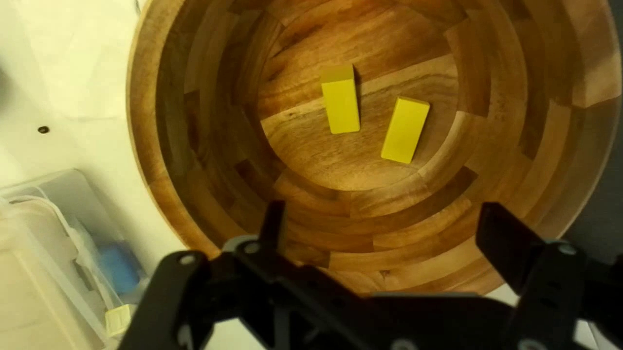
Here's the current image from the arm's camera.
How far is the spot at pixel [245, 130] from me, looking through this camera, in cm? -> 34.1 centimeters
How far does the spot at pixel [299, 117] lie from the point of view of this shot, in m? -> 0.352 meters
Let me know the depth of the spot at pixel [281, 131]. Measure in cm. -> 35.8 centimeters
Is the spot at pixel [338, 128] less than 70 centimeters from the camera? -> yes
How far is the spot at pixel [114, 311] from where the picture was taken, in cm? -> 41.9 centimeters
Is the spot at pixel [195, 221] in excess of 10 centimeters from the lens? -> yes
